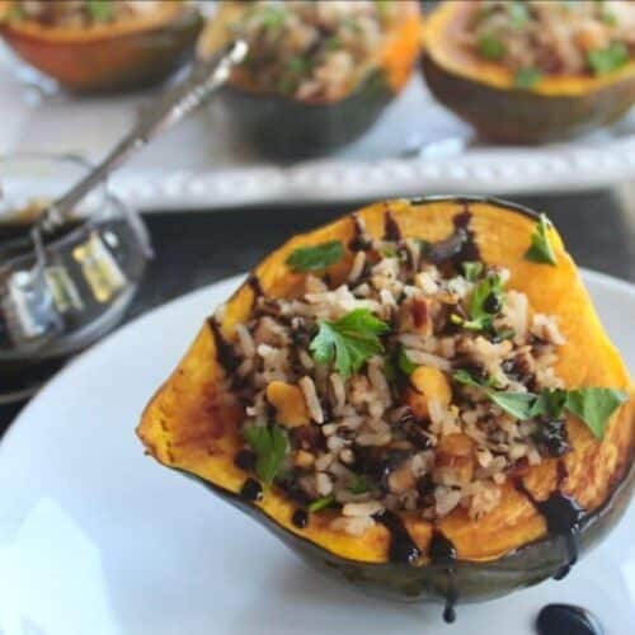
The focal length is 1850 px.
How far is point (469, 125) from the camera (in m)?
0.68
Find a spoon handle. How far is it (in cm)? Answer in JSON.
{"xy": [153, 123], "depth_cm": 62.4}
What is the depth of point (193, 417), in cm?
46.0
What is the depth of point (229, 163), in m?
0.68
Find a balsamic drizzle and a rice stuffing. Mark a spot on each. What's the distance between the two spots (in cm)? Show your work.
Balsamic drizzle: pixel (559, 517), depth ≈ 43.2 cm
Rice stuffing: pixel (398, 385), depth ≈ 44.0 cm
Gap in the image plane ≈ 4.8 cm
Depth gap = 44.0 − 43.2 = 0.8 cm
Total distance = √(gap in the image plane² + depth gap²) = √(4.8² + 0.8²) = 4.9 cm
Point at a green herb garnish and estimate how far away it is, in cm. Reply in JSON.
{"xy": [555, 403], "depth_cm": 43.9}
